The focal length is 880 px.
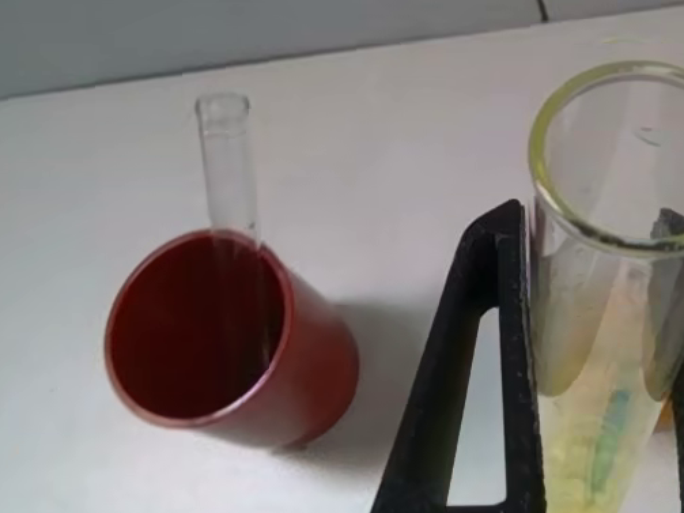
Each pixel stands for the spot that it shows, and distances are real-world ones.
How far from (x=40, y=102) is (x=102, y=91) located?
1.66 inches

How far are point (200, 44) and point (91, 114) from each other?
0.089 meters

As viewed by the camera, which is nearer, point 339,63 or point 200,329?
point 200,329

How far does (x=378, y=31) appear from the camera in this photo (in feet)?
1.594

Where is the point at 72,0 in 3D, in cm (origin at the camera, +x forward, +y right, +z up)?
(48.3, -13.3, 13.0)

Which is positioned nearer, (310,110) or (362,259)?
(362,259)

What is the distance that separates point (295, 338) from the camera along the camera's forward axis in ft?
1.162

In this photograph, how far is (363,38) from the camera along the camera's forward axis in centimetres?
49.3

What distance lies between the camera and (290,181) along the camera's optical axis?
1.600 feet

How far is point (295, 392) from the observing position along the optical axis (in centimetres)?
37.1

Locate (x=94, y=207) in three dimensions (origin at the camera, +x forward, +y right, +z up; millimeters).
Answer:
(530, -135, 27)

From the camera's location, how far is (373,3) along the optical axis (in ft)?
1.516

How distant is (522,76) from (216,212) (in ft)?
0.653

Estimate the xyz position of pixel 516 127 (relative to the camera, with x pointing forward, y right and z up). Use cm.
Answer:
(44.7, 9.0, 6.7)

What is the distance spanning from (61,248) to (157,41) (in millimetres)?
126

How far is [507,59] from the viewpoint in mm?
464

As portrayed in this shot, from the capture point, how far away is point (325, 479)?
41.9cm

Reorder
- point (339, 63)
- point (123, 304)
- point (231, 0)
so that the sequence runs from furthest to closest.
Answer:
point (339, 63) → point (231, 0) → point (123, 304)

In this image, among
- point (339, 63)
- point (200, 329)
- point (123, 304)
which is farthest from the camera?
point (339, 63)

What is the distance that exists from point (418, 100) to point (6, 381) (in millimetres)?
265

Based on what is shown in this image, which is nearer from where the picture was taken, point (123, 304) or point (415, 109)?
point (123, 304)

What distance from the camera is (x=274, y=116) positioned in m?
0.508

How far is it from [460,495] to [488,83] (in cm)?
21.4
